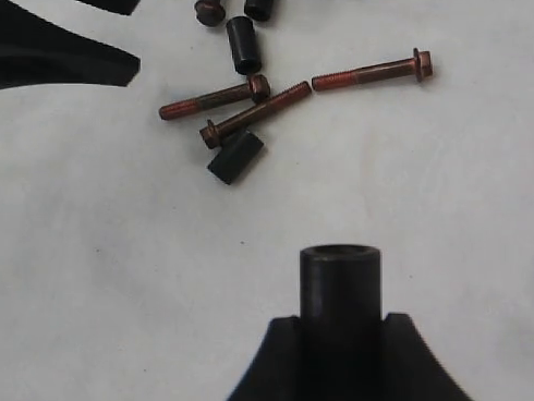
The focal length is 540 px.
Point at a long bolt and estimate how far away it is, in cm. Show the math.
Location: (214, 135)
Edge pixels: (202, 139), (305, 81)
Size in the image = √((305 − 202)² + (139 − 81)²) = 118 px
Real size ≈ 6.9 cm
Depth = focal length × real size / size in the image = 540 × 6.9 / 118 = 31.6 cm
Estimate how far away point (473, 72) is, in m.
0.307
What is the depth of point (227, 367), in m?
0.294
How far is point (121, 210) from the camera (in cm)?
33.0
